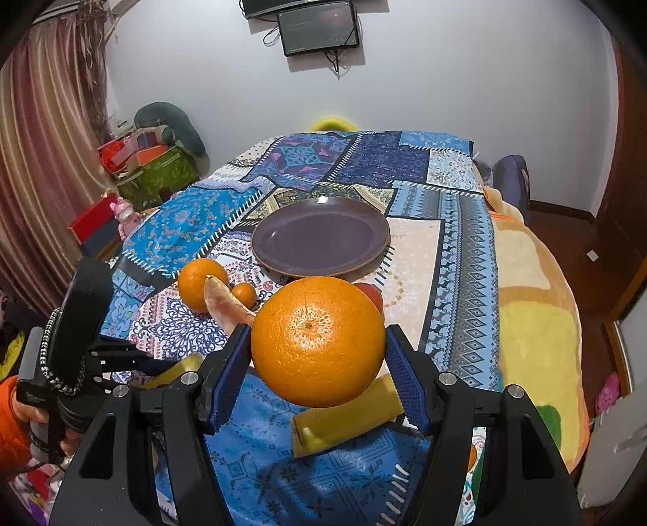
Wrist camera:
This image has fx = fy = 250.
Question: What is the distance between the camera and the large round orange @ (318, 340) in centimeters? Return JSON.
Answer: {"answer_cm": 9.4}

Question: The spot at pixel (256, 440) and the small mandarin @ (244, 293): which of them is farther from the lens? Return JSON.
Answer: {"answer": "small mandarin @ (244, 293)"}

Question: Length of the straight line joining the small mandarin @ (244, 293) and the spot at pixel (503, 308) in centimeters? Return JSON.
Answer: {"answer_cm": 30.1}

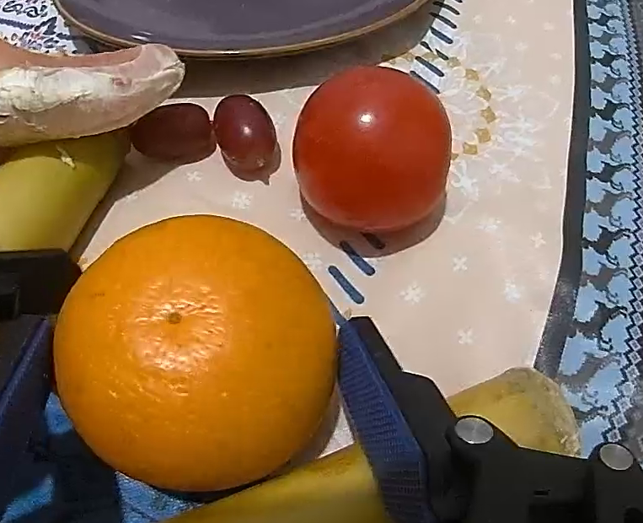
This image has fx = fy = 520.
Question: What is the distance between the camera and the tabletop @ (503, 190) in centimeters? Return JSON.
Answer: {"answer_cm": 17.0}

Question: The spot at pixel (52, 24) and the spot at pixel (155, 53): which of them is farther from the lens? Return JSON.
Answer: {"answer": "spot at pixel (52, 24)"}

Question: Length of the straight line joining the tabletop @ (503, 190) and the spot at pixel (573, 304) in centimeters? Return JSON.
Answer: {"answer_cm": 4.6}

